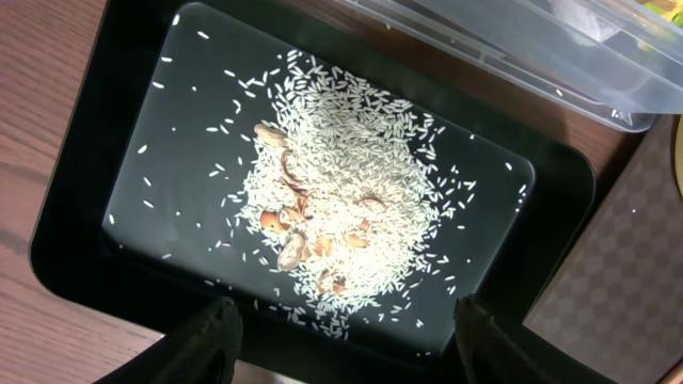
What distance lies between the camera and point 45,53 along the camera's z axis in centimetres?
19.9

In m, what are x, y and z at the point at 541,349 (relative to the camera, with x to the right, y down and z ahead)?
(0.037, 0.029, 0.064)

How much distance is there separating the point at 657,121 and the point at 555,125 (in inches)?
2.69

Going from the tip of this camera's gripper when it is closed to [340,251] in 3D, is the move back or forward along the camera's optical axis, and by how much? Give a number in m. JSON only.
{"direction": "forward", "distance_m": 0.131}

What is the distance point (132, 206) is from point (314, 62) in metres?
0.14

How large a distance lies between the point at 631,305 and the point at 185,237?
1.047 feet

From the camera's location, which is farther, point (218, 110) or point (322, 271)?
point (322, 271)

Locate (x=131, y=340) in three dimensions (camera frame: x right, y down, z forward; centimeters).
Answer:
(-14.6, 10.2, 23.5)

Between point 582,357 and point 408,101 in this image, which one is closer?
point 408,101

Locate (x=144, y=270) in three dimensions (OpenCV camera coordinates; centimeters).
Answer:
(-12.9, 5.0, 22.2)

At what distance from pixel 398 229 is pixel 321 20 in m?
0.14

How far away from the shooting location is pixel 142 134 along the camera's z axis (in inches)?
8.16

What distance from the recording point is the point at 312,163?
214 millimetres

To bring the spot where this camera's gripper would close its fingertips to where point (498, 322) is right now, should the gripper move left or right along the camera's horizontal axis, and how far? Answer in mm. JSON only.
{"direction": "right", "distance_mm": 35}

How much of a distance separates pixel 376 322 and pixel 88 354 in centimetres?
19.9

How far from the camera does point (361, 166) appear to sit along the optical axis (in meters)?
0.22

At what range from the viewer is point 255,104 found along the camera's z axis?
0.21 meters

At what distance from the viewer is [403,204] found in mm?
224

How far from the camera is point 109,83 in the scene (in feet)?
0.58

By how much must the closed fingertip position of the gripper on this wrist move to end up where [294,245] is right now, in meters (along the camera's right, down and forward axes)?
(-0.031, 0.001, 0.129)

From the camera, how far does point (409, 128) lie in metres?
0.22

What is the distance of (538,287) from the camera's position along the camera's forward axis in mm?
202

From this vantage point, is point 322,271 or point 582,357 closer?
point 322,271

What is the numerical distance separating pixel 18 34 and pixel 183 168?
11.6 centimetres

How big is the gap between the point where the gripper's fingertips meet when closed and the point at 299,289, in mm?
143
